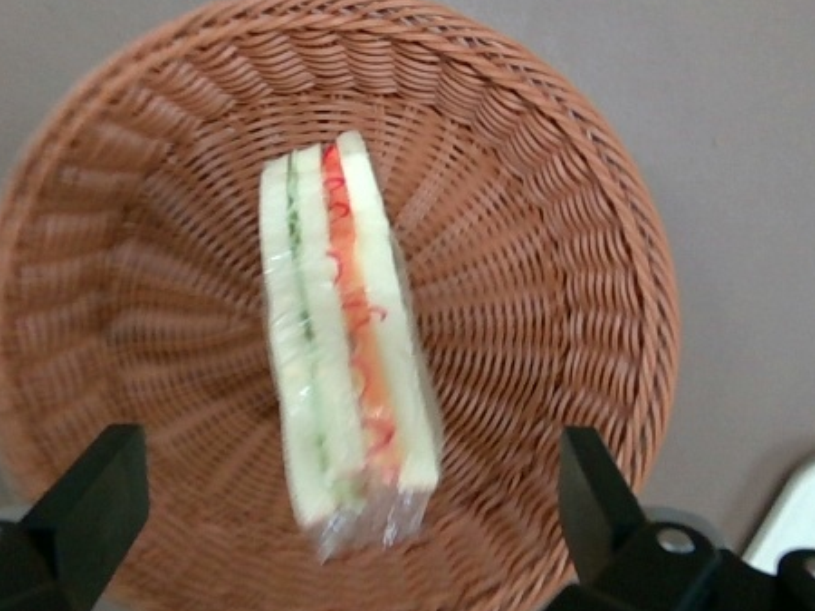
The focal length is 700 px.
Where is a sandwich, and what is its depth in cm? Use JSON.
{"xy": [343, 349], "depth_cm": 24.3}
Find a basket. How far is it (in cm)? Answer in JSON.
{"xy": [551, 185], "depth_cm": 31.2}
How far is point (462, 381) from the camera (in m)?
0.34
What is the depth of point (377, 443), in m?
0.23
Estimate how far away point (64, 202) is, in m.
0.29
